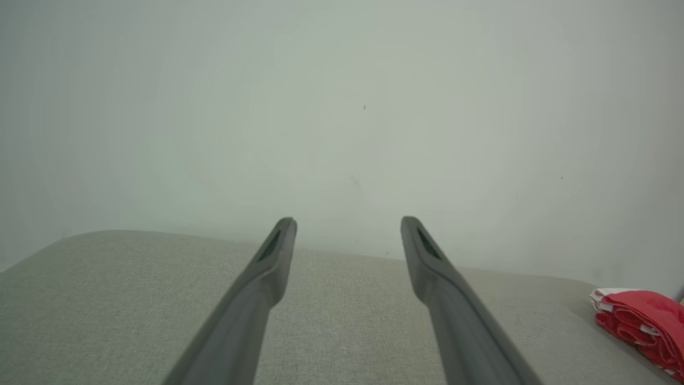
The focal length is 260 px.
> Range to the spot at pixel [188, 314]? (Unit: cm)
24.9
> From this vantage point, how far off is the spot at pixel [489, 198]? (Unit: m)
0.568
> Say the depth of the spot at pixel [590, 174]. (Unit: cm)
56.7
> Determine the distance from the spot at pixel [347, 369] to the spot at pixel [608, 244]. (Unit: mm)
768
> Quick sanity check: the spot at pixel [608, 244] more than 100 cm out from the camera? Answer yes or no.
no
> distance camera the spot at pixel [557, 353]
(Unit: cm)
27.4
